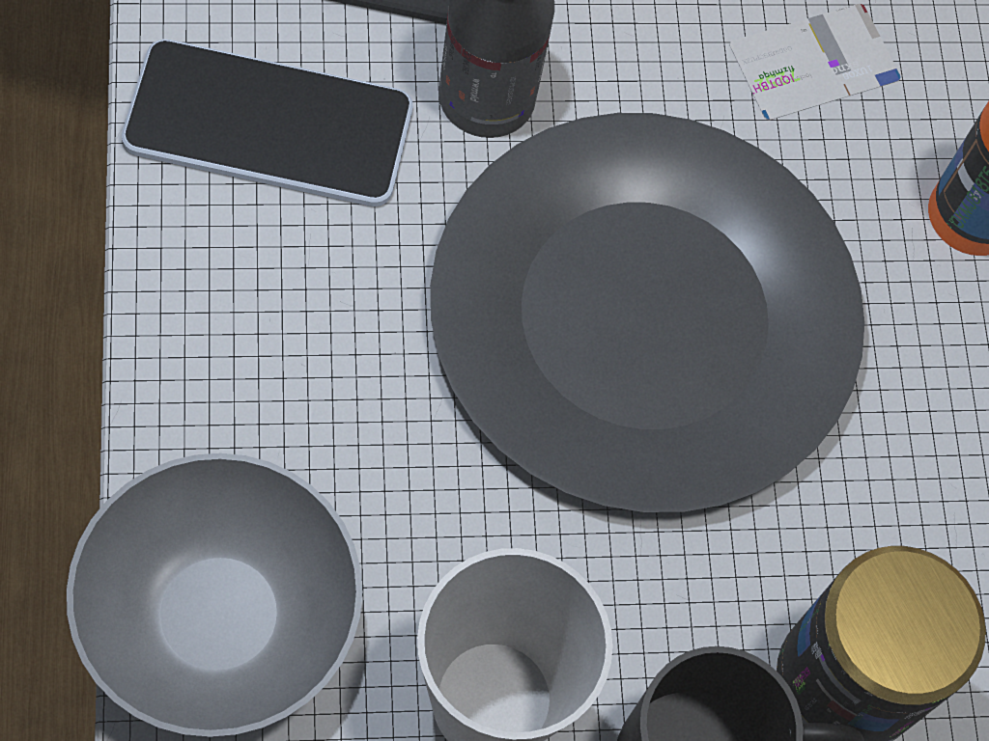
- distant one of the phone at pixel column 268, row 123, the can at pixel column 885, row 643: the phone
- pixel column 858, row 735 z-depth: 928 mm
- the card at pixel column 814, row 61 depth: 1141 mm
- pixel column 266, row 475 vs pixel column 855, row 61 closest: pixel column 266, row 475
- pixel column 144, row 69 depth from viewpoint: 1093 mm
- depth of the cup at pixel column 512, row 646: 990 mm
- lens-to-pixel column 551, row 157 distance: 1088 mm
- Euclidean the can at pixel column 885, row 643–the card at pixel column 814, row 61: 385 mm
